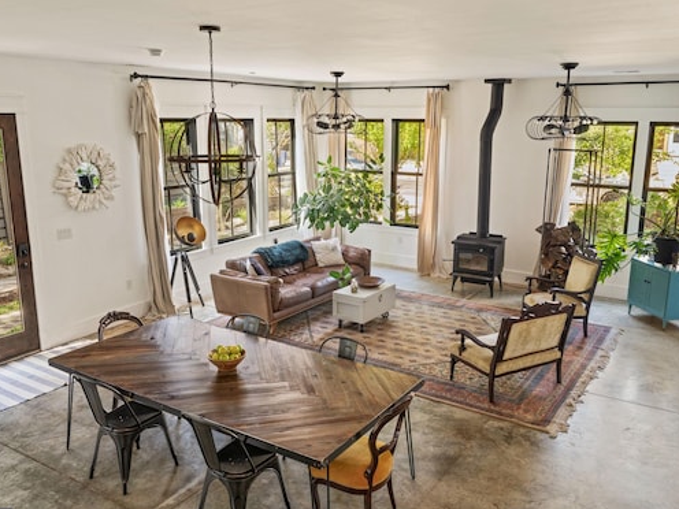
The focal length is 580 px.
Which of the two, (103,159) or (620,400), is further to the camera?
(103,159)

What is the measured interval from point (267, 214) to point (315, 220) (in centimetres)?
79

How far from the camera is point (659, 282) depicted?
6910mm

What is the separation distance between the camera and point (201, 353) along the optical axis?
14.9 feet

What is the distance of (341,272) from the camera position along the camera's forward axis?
7.80 meters

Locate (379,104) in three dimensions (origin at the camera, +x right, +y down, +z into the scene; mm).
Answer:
(675, -2494, 9656)

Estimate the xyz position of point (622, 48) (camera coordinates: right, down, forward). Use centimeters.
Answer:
(230, -168, 467)

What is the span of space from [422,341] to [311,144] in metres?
4.51

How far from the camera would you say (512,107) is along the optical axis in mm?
8536

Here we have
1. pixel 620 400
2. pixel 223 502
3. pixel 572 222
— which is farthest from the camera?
pixel 572 222

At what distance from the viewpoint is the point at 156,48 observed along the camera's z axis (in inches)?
199

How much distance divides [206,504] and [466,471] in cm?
183

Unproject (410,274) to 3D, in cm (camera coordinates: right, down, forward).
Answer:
(117, 33, 961)

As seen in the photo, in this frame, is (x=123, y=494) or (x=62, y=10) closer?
(x=62, y=10)

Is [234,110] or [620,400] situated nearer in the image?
[620,400]

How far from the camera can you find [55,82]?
624 cm

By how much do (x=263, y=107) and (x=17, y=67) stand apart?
3.71m

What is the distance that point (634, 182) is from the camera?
7814mm

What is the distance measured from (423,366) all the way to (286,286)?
84.9 inches

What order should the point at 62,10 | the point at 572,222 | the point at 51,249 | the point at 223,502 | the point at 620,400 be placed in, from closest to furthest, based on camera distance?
1. the point at 62,10
2. the point at 223,502
3. the point at 620,400
4. the point at 51,249
5. the point at 572,222

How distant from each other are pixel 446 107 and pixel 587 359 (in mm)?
4608

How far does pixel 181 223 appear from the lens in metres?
7.43

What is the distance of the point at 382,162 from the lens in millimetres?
9839
